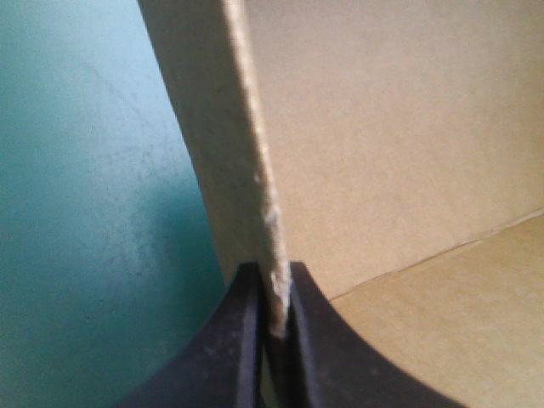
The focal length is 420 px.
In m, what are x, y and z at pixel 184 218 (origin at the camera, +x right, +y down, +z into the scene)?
(-0.063, 0.027, 0.314)

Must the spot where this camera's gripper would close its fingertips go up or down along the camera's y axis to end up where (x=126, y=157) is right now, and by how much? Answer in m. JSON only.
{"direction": "up", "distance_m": 0.050}

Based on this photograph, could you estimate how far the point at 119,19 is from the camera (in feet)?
1.098

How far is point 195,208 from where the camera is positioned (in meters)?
0.318

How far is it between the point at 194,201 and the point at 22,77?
0.491ft

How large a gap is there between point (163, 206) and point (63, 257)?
0.074 metres

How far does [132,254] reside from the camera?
29.9 cm

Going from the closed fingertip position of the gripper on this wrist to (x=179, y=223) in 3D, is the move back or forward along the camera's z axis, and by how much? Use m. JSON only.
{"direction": "forward", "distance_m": 0.192}

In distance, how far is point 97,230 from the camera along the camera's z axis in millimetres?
296

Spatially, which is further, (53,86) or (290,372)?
(53,86)

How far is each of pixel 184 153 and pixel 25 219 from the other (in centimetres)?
11.6

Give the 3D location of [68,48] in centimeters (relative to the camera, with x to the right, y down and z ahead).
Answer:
(-15.0, -10.1, 31.8)

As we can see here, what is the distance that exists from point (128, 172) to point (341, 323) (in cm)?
25.7

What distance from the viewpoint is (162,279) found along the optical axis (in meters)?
0.302

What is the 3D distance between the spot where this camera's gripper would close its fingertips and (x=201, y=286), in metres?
0.200

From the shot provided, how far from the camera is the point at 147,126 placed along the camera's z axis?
321 millimetres

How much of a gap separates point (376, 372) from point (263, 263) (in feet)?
0.143

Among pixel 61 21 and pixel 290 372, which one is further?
pixel 61 21

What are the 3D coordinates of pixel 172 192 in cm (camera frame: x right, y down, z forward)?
(-7.2, 0.7, 31.6)

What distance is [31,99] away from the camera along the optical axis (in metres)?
0.302

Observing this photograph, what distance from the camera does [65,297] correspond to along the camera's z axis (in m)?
0.282

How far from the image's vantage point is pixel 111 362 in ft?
0.927

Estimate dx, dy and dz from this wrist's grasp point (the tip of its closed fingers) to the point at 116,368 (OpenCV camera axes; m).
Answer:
(-0.103, 0.092, 0.163)

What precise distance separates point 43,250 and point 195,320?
0.373 ft
